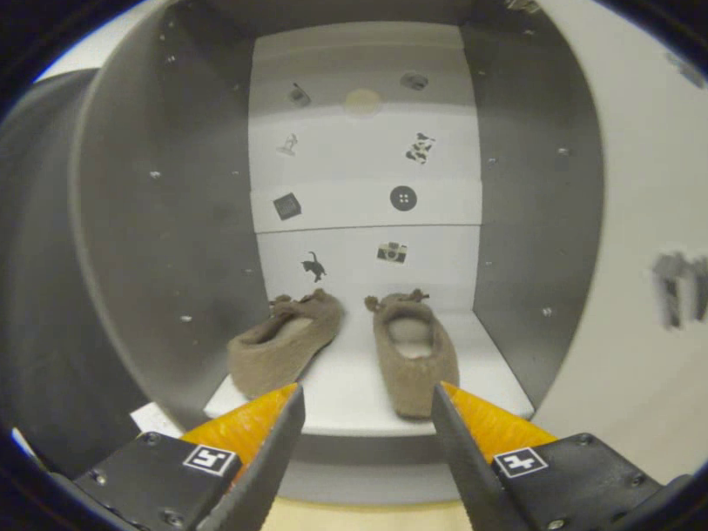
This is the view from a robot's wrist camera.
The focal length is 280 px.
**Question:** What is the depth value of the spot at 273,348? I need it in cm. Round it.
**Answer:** 24

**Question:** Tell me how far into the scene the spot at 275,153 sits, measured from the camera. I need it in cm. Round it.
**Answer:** 39

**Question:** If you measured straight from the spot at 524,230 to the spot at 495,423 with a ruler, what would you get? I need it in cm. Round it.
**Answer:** 23

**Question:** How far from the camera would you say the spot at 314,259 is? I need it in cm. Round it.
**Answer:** 43

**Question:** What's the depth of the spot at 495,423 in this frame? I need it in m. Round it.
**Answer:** 0.09

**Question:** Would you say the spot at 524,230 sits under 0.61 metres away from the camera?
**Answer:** Yes

